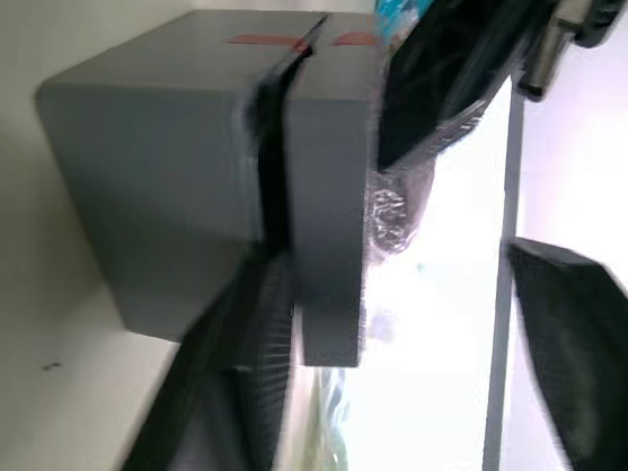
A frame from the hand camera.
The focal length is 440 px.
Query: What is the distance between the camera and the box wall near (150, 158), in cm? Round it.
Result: 8
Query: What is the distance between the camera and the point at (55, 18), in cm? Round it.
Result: 8
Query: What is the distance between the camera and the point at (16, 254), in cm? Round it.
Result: 8
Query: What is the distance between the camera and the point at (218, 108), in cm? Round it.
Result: 7
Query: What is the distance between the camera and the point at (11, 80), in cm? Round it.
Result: 8
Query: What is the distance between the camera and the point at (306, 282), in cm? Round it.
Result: 9
